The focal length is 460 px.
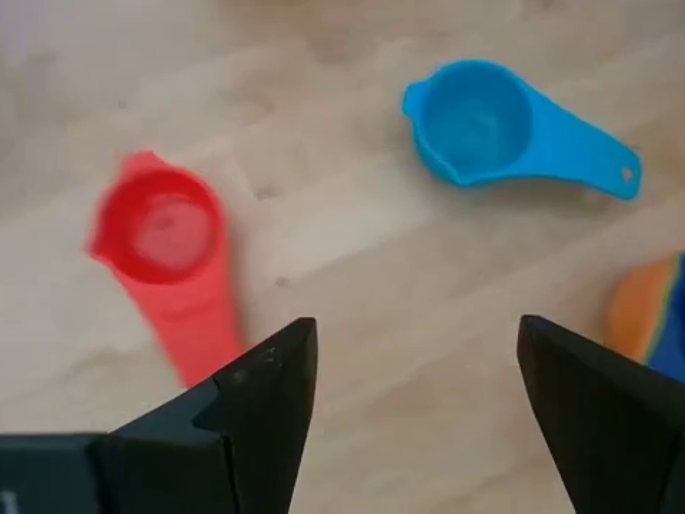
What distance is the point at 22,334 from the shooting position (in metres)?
0.251

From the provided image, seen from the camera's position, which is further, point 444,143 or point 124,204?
point 444,143

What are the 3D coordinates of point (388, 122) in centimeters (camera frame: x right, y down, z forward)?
(2.8, -8.0, 27.5)

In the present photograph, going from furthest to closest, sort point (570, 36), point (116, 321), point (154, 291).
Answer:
point (570, 36) → point (116, 321) → point (154, 291)

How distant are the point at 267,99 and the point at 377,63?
70 mm

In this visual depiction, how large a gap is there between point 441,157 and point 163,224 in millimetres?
155

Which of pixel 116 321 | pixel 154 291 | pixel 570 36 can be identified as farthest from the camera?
pixel 570 36

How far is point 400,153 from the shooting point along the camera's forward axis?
271 mm

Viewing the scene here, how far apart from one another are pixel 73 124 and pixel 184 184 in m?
0.090

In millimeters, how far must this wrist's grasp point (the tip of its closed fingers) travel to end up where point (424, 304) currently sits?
150

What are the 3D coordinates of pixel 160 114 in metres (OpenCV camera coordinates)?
(-0.104, -0.082, 0.273)

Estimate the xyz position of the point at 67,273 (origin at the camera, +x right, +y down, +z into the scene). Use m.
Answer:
(-0.147, 0.009, 0.257)

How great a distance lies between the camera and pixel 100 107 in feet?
0.897

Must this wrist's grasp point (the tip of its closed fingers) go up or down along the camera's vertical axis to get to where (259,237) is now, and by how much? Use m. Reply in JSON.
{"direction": "up", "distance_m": 0.031}

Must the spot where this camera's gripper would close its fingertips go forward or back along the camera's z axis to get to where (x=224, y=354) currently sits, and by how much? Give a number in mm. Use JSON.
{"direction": "forward", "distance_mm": 123}

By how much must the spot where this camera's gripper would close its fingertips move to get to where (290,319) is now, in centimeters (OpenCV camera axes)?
(-4.5, 1.4, 14.6)

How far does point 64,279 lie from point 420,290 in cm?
19.2

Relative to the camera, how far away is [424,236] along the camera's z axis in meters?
0.263

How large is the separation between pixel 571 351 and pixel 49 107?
0.301 meters

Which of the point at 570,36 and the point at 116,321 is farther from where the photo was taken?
the point at 570,36

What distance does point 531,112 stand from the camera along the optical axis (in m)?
0.241

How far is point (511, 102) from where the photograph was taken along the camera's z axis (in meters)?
0.249

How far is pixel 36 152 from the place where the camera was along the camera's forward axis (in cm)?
26.8

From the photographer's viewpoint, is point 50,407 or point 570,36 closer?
point 50,407

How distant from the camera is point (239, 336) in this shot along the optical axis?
235 mm

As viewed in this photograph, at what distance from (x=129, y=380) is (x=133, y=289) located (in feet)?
0.175

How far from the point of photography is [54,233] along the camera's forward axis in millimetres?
260
